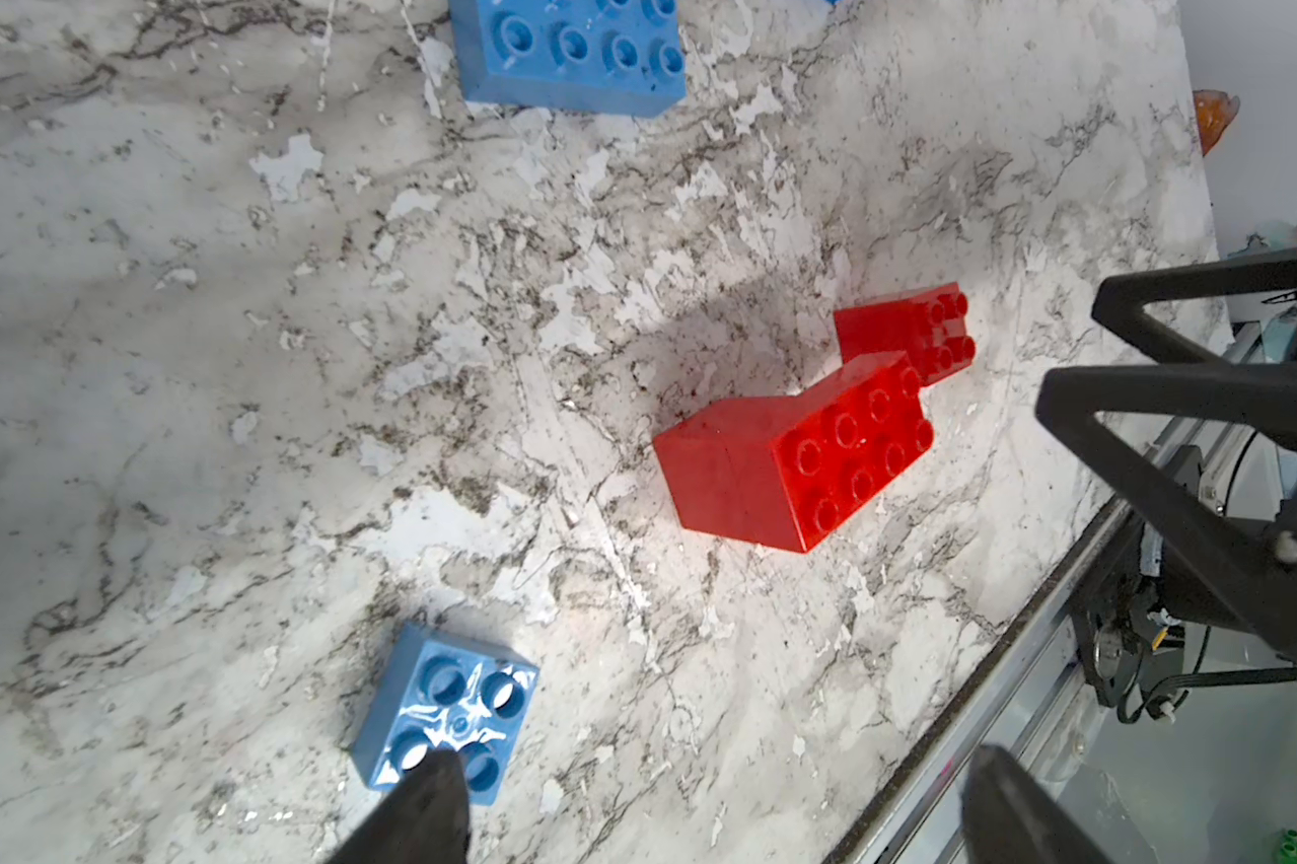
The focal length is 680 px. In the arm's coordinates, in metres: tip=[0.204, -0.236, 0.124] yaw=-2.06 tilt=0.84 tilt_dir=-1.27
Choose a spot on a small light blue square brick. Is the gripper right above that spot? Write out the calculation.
Small light blue square brick: pixel (449, 711)
Going straight down, the gripper lands at: (458, 630)
Gap right in the picture ≈ -0.003 m
Gap up in the picture ≈ -0.018 m
Picture right, in the arm's axes = (cos(yaw), sin(yaw)) = (cos(-2.06), sin(-2.06)) = (-0.470, -0.883)
Picture up, in the arm's axes = (-sin(yaw), cos(yaw)) = (0.883, -0.470)
Move = gap right * picture right + gap up * picture up = -0.003 * (-0.470, -0.883) + (-0.018) * (0.883, -0.470) = (-0.014, 0.011) m
Target = tip + move = (0.204, -0.236) + (-0.014, 0.011) = (0.190, -0.225) m
Length of the move = sqrt((-0.014)^2 + 0.011^2) = 0.018 m
Lined up (within 0.02 m)? 0.018 < 0.02, so yes
